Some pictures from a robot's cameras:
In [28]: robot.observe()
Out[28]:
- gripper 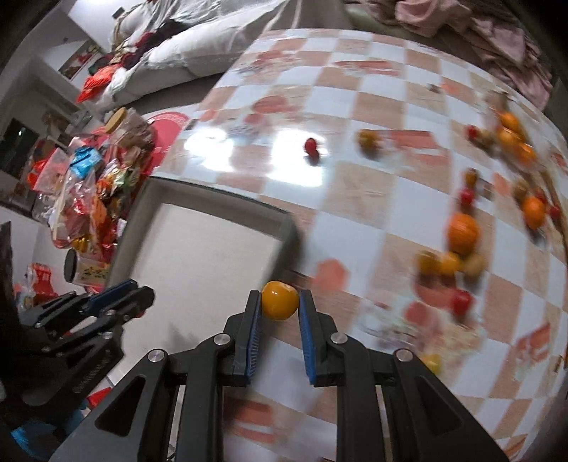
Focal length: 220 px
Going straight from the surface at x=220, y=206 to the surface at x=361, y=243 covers 0.154 m.
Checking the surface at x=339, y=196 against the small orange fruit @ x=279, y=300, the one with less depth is the small orange fruit @ x=279, y=300.
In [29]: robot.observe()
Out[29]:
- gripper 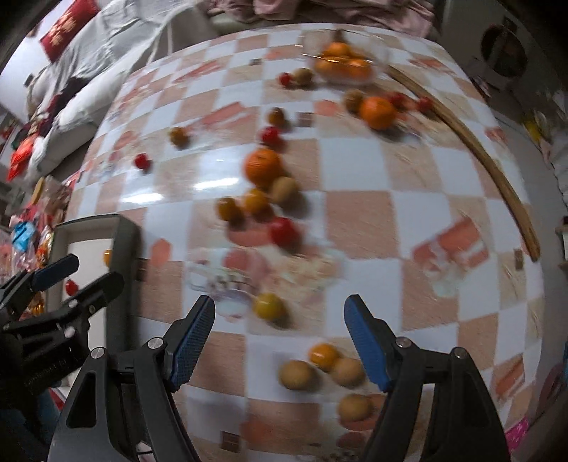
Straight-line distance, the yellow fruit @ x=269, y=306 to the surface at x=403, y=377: 0.117 m.
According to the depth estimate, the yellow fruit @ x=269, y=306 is 0.161 m from the camera.
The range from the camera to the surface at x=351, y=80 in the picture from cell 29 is 0.210 m.
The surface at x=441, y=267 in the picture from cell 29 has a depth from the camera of 0.159 m.
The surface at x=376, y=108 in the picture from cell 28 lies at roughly 0.219 m from the camera.
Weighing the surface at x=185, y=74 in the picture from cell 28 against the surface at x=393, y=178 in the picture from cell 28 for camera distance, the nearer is the surface at x=393, y=178 in the picture from cell 28.
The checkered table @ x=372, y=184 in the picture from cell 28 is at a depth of 0.200 m.
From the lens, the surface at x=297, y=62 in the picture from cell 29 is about 0.252 m away.
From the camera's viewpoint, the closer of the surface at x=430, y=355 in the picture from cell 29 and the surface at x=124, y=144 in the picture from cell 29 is the surface at x=430, y=355 in the picture from cell 29.
